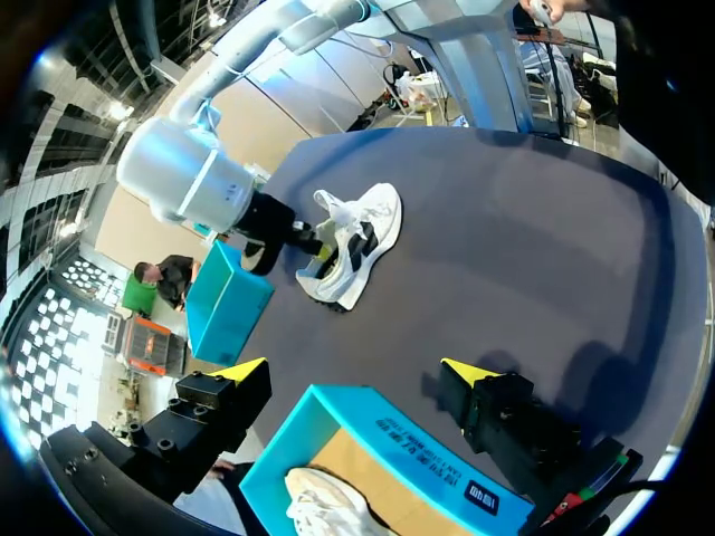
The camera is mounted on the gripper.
depth reading for the white shoe at (352,239) - 419 millimetres
dist the white shoe at (352,239) to point (378,413) - 290 millimetres
est. distance point (431,107) to point (394,160) - 1989 millimetres
estimated 3D distance, point (177,137) to point (427,332) - 451 millimetres
viewer distance to point (352,239) - 419 millimetres
